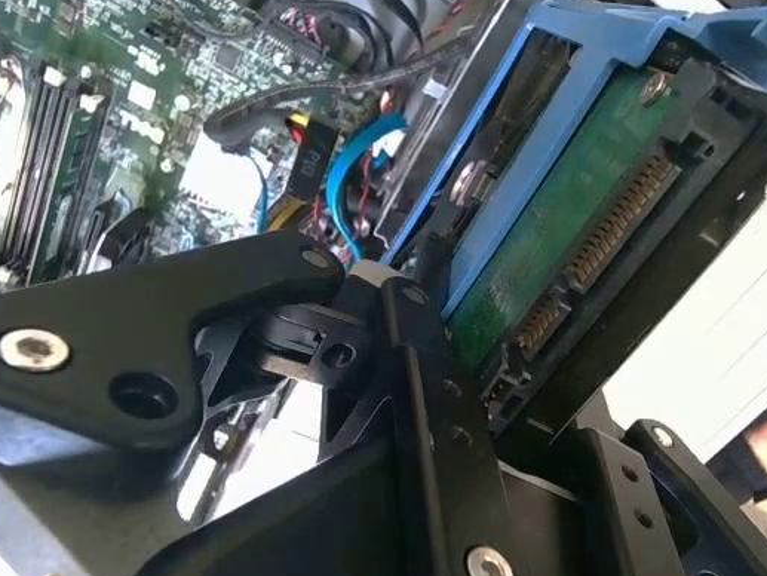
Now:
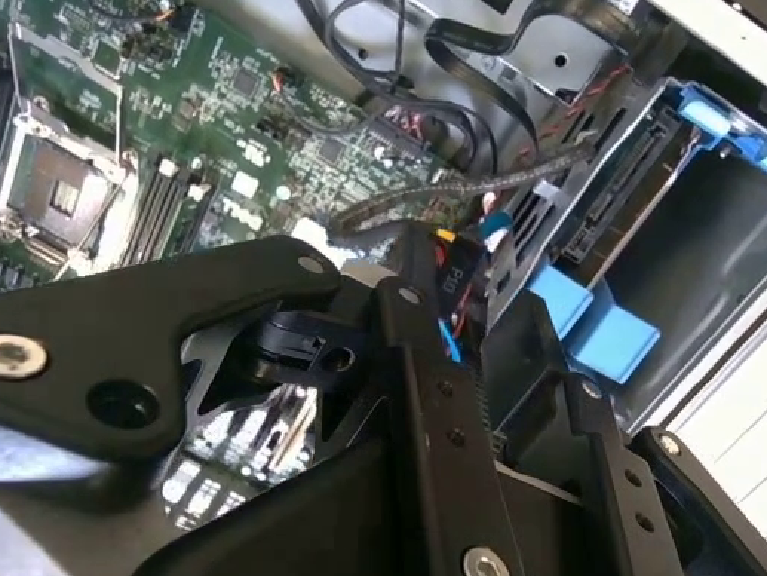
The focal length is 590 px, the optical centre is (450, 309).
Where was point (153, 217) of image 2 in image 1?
[46, 132]
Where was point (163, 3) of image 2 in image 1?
out of view
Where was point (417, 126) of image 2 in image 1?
[314, 30]
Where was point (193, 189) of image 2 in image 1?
[85, 99]
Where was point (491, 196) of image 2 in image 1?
[386, 98]
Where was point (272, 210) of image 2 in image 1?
[173, 122]
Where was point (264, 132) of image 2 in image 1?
[155, 37]
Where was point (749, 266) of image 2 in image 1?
hidden
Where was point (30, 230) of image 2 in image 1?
out of view
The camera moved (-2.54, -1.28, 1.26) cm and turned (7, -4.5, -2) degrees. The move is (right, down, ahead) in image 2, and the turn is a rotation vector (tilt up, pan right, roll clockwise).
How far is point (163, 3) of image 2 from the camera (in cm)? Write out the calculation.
In image 1: out of view, so can't triangulate
Depth ≈ 31.7 cm
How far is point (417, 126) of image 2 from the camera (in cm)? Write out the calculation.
In image 1: (314, 30)
Lens distortion: small
With the camera's turn undone = (314, 30) rotated by (-7, 4.5, 2) degrees = (375, 113)
Disparity in x = 375 − 417 = -42 px
Pixels from centre = 375 − 450 = -75 px
Depth = (focal length × move right − pixels from centre × move ahead) / disparity = (590 × (-2.54) − (-75) × 1.26) / (-42) = (-1498.6 − (-94.5)) / (-42) = -1404.1 / (-42) = 33.4 cm
